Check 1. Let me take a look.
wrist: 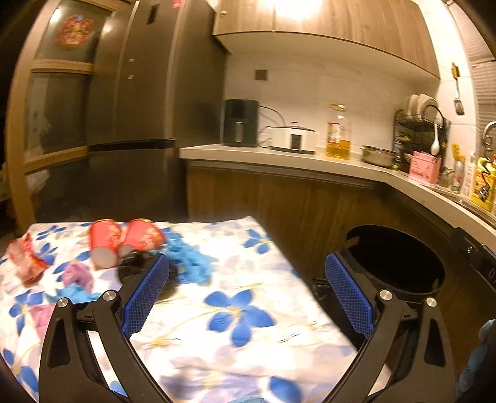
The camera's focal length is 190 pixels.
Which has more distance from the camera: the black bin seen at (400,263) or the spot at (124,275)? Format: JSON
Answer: {"answer": "black bin seen at (400,263)"}
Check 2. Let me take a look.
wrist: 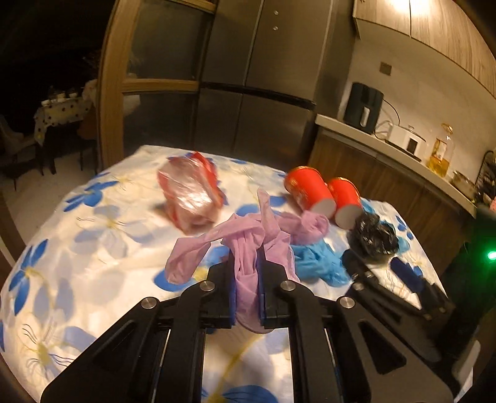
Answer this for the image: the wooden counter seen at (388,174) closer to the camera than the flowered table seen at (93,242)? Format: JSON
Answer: {"answer": false}
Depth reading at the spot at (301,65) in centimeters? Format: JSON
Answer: {"answer_cm": 64.7}
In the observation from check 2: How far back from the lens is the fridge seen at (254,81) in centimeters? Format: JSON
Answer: {"answer_cm": 79.9}
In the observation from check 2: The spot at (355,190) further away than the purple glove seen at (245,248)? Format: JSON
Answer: {"answer": true}
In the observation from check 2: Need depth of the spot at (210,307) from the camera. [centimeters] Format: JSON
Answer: {"answer_cm": 6.7}
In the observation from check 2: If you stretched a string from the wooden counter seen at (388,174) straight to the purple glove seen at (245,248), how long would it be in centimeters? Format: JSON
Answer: {"answer_cm": 91.4}
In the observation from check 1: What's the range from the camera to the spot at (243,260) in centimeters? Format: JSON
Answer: {"answer_cm": 37.0}
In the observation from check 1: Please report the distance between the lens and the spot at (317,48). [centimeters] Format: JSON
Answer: {"answer_cm": 86.9}
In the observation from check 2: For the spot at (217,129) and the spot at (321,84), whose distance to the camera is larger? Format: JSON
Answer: {"answer": "spot at (217,129)"}
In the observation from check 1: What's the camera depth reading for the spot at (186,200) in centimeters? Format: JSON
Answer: {"answer_cm": 98.8}
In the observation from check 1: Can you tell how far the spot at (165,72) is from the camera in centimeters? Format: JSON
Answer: {"answer_cm": 64.1}
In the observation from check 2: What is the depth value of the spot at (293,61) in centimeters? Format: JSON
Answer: {"answer_cm": 65.7}
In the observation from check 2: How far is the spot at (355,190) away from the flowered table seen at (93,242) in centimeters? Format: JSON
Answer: {"answer_cm": 42.5}
